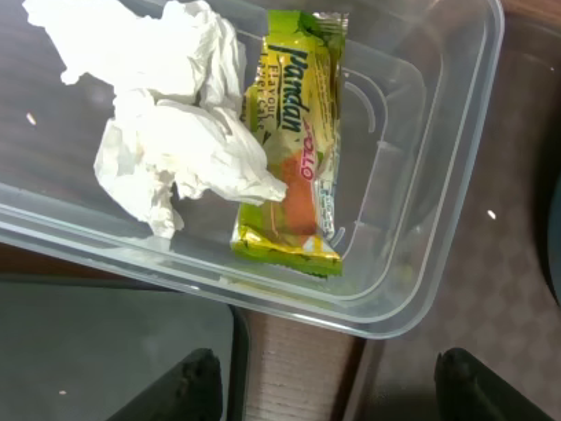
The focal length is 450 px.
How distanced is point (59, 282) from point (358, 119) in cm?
17.8

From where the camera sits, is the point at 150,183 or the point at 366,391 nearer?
the point at 150,183

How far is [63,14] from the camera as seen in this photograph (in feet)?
0.72

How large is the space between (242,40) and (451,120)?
12.9 centimetres

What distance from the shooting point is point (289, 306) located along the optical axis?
0.14m

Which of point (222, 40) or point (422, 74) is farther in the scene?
point (422, 74)

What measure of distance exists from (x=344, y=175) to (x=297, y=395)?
12.1 cm

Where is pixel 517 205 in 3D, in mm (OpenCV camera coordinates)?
(138, -3, 246)

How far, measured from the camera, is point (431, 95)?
0.24 metres

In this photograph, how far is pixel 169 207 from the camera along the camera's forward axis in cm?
22.0

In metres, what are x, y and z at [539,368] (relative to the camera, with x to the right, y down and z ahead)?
(0.149, 0.091, 0.241)

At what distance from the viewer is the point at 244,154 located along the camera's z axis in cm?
19.3

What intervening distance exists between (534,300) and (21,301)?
0.28 meters

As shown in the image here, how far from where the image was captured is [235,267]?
0.736ft

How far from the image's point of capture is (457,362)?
82 mm

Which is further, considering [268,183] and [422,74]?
[422,74]

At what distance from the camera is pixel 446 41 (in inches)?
6.85

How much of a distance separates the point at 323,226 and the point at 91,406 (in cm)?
14.9

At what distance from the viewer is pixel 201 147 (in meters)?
0.19

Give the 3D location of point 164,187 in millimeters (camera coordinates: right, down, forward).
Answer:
(-53, -10, 212)

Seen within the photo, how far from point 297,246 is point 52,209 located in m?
0.13
